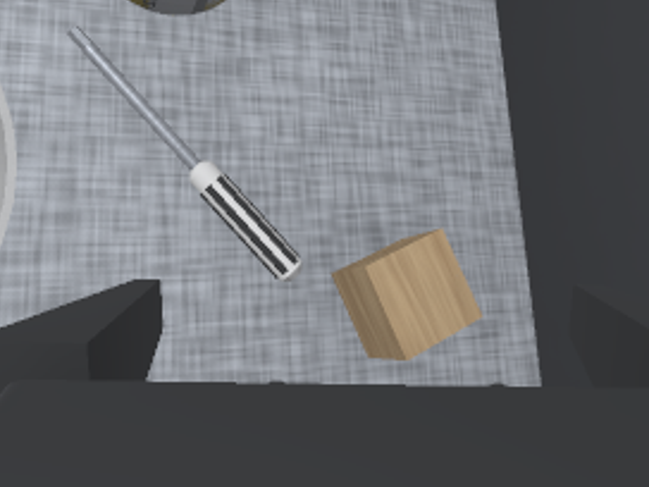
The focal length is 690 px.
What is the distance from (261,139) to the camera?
315 millimetres

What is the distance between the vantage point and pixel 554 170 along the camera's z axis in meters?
0.829

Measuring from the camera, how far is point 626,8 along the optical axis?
706 mm

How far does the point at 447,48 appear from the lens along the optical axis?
14.06 inches

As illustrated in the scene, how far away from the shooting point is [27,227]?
10.91 inches

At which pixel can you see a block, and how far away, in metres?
[406,297], 0.288 metres

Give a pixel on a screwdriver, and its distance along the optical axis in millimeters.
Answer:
(206, 177), 291 millimeters
